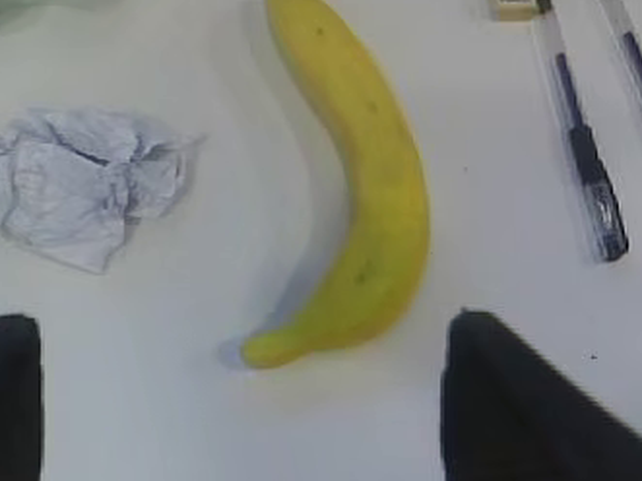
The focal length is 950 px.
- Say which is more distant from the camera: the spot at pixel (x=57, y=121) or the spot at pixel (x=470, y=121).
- The spot at pixel (x=470, y=121) sits farther back.
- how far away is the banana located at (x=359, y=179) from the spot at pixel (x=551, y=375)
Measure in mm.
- They're about 321 mm apart.
